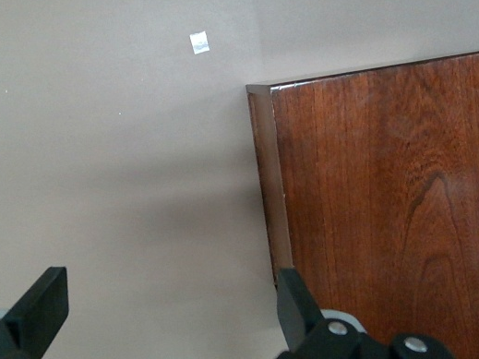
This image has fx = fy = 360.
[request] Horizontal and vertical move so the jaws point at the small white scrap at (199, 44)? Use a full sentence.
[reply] Along its own axes, the gripper should go toward the small white scrap at (199, 44) by 0.6 inches right and 6.8 inches up.
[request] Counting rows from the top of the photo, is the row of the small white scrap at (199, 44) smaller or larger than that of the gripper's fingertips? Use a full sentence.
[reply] The row number is smaller for the small white scrap at (199, 44).
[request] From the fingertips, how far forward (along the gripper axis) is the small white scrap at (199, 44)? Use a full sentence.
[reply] The small white scrap at (199, 44) lies ahead of the gripper tips, along the gripper axis, by 15.2 inches.
